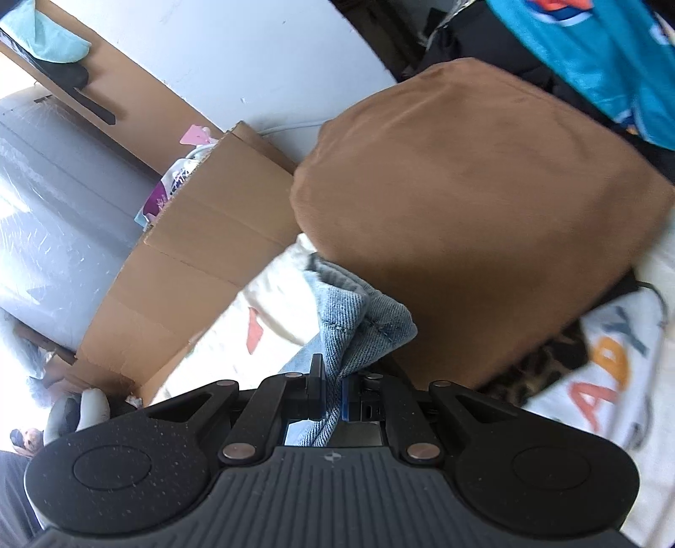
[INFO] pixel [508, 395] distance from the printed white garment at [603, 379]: 7.3 cm
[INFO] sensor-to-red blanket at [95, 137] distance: not in view
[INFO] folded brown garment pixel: [476, 202]
